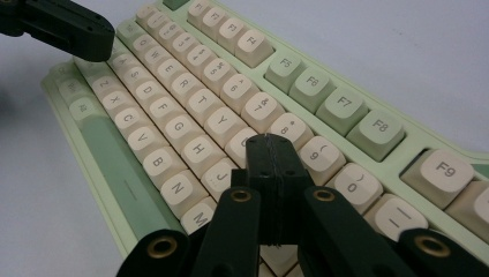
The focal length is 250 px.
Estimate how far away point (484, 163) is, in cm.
10.1
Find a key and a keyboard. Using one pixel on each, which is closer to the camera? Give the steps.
Key: at (438, 176), depth ≈ 9.4 cm
Keyboard: at (202, 83), depth ≈ 15.1 cm
Comparison: 9.4 < 15.1
Closer: key
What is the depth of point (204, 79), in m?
0.149
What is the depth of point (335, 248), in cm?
5.2
